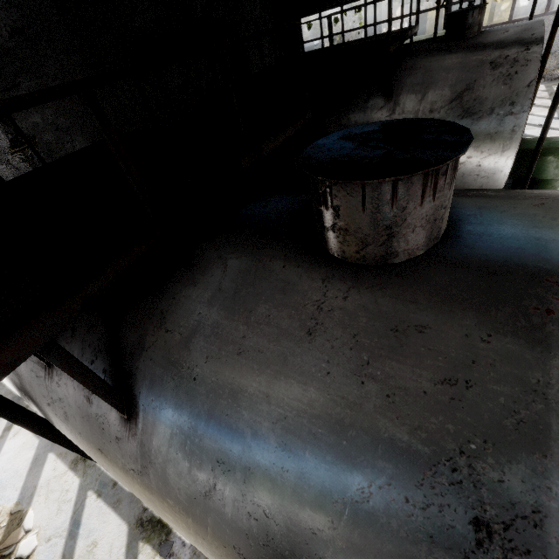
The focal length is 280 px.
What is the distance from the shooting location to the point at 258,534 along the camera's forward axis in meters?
1.36

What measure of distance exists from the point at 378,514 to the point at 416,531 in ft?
0.43

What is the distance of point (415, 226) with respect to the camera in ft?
4.21

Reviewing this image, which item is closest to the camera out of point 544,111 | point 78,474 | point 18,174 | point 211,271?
point 211,271

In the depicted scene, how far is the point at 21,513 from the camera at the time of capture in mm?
4414

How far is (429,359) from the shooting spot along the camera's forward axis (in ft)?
3.72

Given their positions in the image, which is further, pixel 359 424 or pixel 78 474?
pixel 78 474

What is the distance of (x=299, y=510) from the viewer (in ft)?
4.07

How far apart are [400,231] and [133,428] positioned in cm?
200

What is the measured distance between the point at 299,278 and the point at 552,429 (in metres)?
1.13

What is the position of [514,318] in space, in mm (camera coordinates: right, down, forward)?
(925, 153, 1099)

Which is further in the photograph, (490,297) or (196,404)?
(196,404)

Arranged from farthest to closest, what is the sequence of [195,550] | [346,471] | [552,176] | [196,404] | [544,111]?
[544,111], [552,176], [195,550], [196,404], [346,471]

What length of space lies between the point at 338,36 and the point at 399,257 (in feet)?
105

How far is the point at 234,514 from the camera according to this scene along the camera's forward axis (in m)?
1.43

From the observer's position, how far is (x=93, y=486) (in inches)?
177

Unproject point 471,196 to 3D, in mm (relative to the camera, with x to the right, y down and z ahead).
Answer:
(1198, -521, 1746)

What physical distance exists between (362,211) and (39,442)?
720 cm

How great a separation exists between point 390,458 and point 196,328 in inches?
45.9

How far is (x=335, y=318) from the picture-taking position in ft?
4.44

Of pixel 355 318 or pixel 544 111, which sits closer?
pixel 355 318

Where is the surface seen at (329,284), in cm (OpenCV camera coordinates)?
(26, 3, 146)

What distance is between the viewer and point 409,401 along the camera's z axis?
1.11 meters
